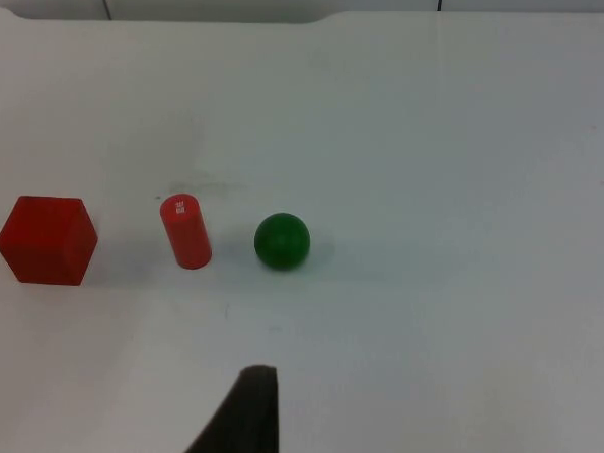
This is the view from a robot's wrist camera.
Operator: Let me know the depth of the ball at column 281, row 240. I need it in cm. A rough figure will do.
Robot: 46cm
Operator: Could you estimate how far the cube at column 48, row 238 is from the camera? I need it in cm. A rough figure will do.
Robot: 45cm
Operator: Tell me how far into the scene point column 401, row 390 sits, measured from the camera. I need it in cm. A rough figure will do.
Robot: 41cm
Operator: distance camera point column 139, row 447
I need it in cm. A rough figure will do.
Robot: 39cm
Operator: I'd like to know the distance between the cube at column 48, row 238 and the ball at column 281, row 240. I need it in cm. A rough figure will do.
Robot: 17cm
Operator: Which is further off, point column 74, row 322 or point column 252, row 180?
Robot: point column 252, row 180
